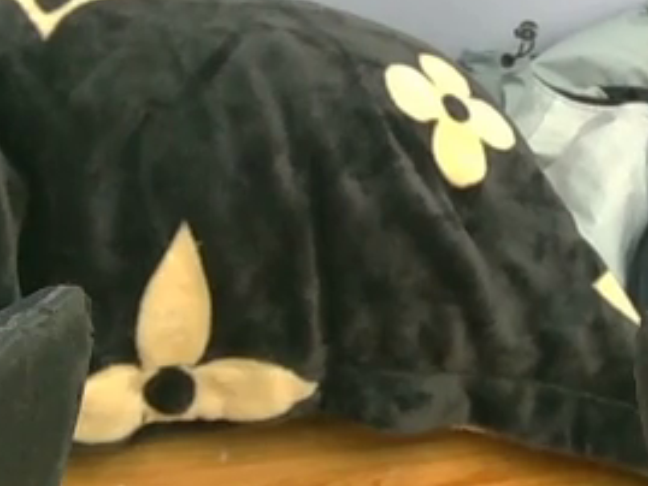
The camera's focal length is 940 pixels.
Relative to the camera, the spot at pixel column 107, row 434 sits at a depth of 19.9 inches.
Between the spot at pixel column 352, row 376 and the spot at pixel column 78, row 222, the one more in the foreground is the spot at pixel column 78, row 222.
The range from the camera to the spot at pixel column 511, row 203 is 21.7 inches.
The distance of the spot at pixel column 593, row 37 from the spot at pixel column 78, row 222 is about 22.2 inches.
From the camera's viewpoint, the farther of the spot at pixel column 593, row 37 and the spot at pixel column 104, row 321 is the spot at pixel column 593, row 37.
